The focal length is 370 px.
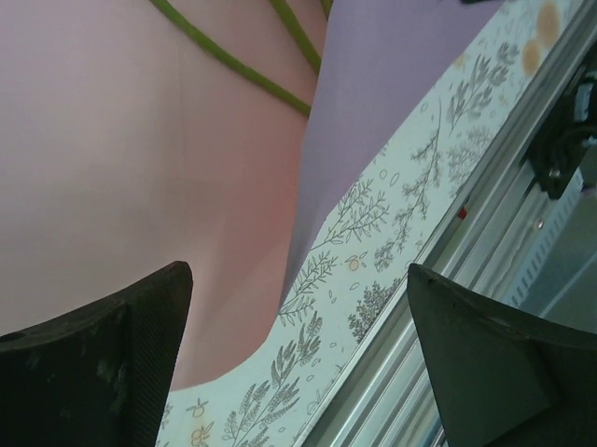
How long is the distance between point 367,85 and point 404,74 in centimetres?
3.4

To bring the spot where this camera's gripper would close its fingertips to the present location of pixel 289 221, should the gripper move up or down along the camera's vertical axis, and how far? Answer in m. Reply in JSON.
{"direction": "up", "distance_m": 0.020}

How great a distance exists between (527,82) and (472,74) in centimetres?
8.2

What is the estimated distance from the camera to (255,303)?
0.201 meters

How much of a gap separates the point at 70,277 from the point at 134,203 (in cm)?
4.0

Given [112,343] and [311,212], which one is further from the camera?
[311,212]

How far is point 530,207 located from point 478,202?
84 millimetres

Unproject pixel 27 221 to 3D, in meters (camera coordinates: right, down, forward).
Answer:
(-0.105, -0.001, 0.142)

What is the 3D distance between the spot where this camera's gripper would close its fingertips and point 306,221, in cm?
6.6

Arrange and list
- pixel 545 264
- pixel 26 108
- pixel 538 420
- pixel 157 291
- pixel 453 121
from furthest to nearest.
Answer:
pixel 545 264 > pixel 453 121 > pixel 26 108 > pixel 157 291 > pixel 538 420

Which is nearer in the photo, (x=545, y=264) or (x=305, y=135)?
(x=305, y=135)

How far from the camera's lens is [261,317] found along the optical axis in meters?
0.204

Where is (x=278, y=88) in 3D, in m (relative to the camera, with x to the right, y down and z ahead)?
(-0.009, -0.071, 0.192)

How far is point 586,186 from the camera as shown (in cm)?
40.6

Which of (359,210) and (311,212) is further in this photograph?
(359,210)

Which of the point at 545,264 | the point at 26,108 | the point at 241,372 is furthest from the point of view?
the point at 545,264

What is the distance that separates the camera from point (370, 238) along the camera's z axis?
0.791 feet

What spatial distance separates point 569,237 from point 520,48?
22.3 cm

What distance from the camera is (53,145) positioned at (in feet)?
0.471

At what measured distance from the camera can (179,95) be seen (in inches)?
6.54

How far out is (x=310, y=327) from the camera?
0.223 m

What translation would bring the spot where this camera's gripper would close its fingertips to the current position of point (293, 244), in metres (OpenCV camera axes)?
(-0.002, -0.007, 0.060)

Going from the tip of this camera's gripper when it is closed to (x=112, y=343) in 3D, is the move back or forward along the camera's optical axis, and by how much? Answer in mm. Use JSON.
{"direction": "back", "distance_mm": 62}

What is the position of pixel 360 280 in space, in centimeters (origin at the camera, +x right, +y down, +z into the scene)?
(4.3, 3.7, 24.1)

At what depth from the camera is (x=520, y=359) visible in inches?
2.79

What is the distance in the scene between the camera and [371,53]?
0.727ft

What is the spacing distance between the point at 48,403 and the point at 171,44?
0.488 ft
